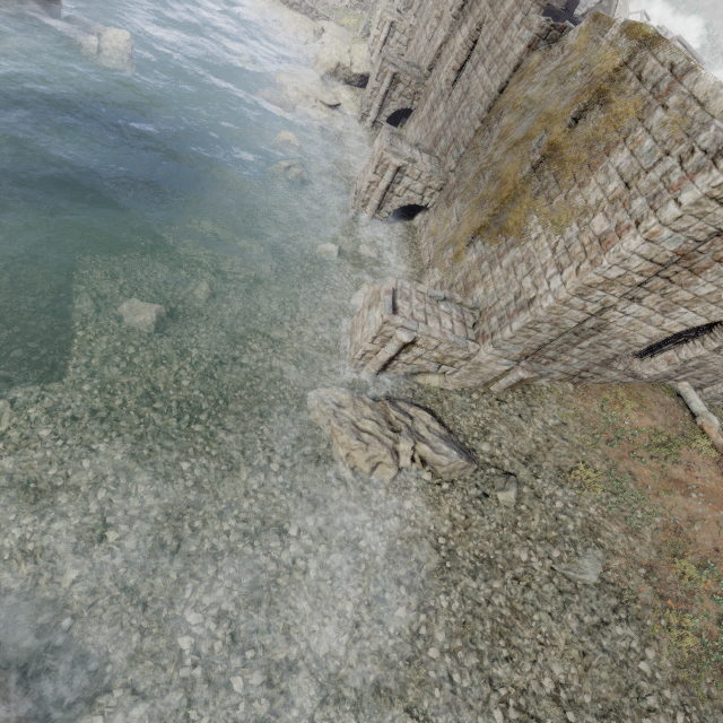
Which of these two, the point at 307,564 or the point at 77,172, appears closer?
the point at 307,564

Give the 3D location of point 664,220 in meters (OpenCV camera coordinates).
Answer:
(6.02, -2.79, 7.18)

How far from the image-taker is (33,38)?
16.6 metres

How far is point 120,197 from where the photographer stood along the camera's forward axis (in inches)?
556

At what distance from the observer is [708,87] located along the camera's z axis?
719 cm

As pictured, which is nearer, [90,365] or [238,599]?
[238,599]

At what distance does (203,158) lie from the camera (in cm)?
1728

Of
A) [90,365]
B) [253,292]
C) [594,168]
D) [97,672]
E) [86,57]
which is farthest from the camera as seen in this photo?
[86,57]

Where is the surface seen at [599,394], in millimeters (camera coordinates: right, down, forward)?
(8500, 1191, 12922)

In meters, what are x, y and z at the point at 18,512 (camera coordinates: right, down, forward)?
(-7.19, 3.16, 7.58)

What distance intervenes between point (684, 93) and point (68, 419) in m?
15.7

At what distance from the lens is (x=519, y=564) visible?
9750 millimetres

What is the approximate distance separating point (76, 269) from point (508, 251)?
45.2 feet

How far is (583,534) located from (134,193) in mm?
19823

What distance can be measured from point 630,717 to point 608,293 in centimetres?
993

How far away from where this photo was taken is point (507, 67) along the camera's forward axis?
13.3 meters

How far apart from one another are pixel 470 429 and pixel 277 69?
1028 inches

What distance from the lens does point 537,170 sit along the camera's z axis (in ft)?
36.6

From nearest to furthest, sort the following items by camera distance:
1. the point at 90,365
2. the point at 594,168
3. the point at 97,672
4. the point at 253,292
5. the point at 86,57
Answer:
the point at 97,672 → the point at 594,168 → the point at 90,365 → the point at 253,292 → the point at 86,57

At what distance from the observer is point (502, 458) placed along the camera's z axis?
11.4m

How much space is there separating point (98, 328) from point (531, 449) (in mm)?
13791

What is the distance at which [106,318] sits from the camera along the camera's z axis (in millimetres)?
10953

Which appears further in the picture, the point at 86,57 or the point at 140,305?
the point at 86,57
